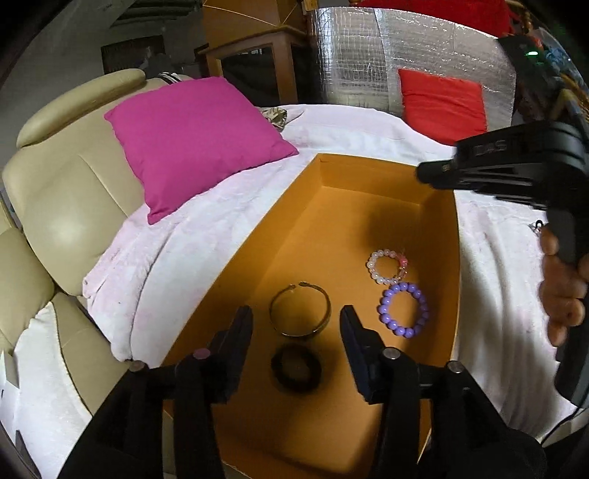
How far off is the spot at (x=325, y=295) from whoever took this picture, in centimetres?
~22.2 centimetres.
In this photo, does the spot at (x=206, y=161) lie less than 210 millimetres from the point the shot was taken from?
No.
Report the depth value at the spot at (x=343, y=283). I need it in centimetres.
~22.8 centimetres.
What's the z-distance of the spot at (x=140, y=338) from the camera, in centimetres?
~24.3 centimetres.
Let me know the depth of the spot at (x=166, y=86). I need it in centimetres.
~40.1 centimetres.
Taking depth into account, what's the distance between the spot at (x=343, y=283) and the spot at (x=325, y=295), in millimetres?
~23 millimetres.
